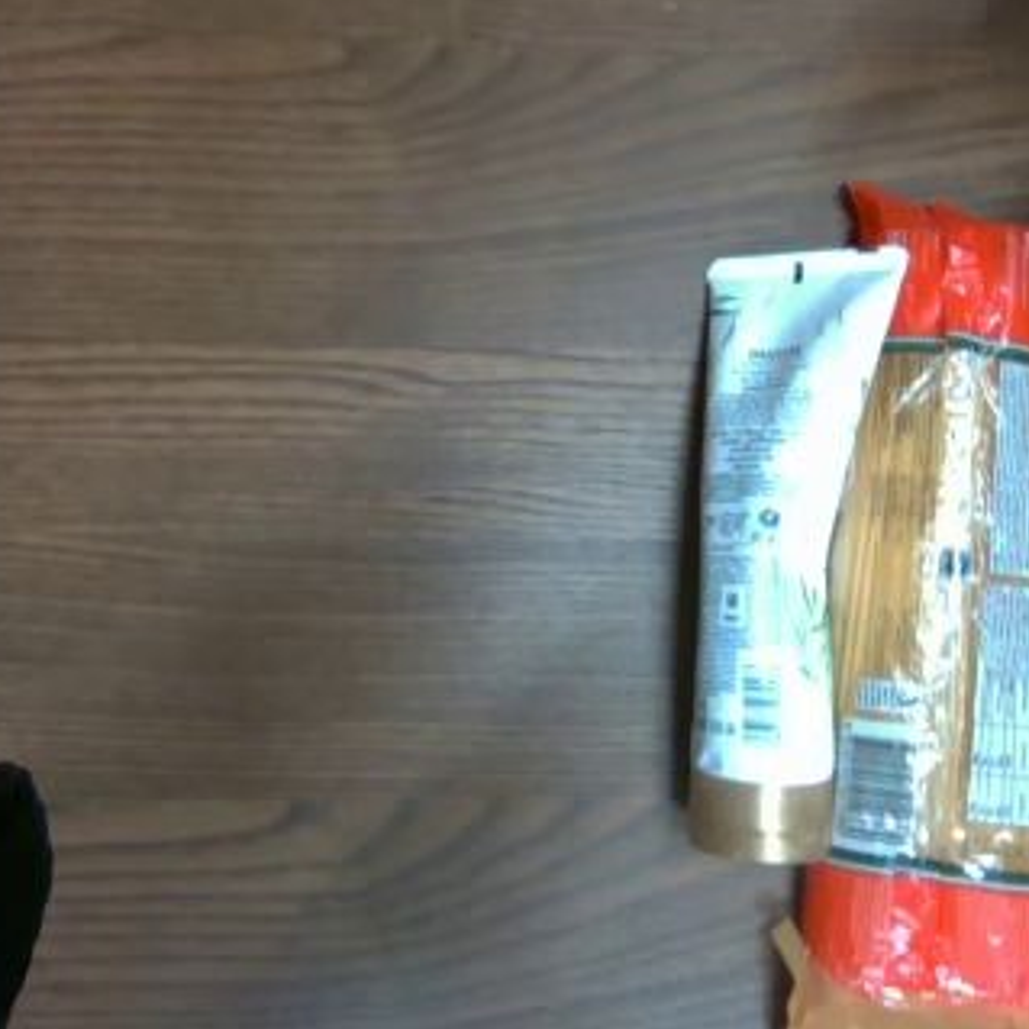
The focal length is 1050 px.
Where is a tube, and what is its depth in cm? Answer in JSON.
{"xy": [801, 304], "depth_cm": 37.3}
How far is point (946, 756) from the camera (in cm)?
35.5
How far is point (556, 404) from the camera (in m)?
0.393
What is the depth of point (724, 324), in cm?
38.5
